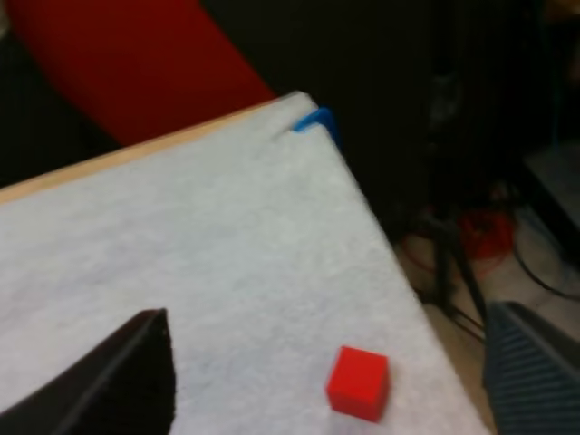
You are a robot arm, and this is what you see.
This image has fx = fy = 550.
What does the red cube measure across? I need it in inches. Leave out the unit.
1.9
